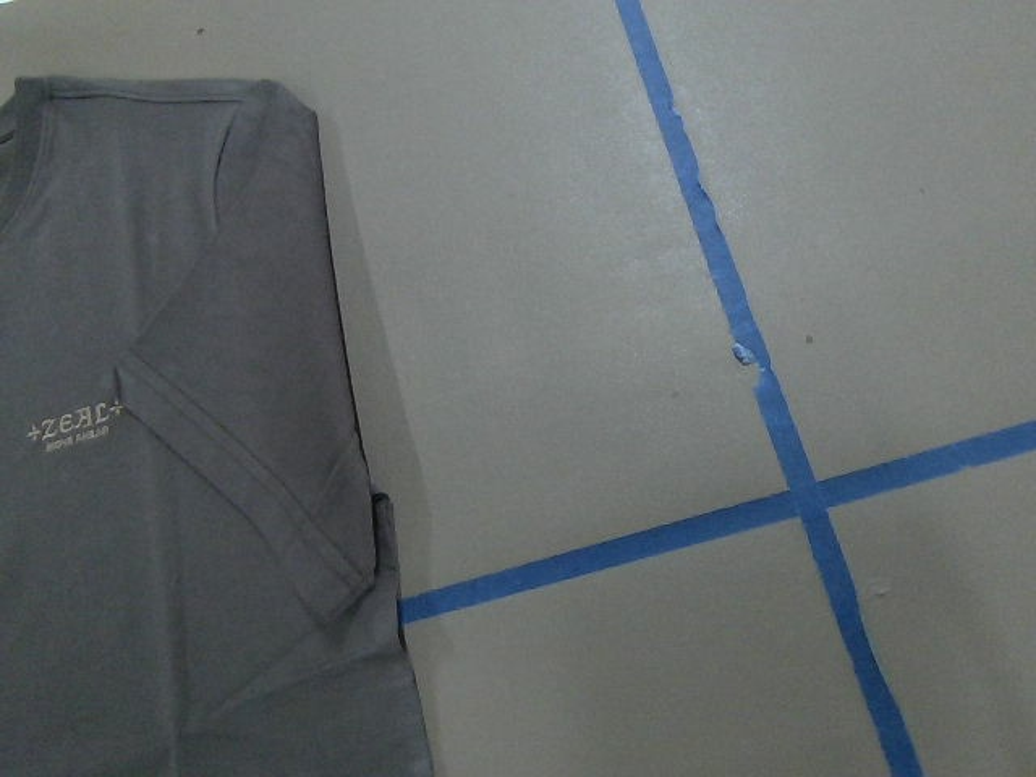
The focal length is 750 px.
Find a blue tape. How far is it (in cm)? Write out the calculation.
Pixel: (774, 509)
Opposite edges: (401, 611), (791, 504)
Span in pixels = sqrt((791 - 401)**2 + (611 - 504)**2) = 404 px
Real span ~ 15.6 cm
Distance = focal length * real span / span in pixels = 750 * 15.6 / 404 = 29.0 cm
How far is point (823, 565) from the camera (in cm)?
26.9
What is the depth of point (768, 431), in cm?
28.5
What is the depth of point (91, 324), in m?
0.367
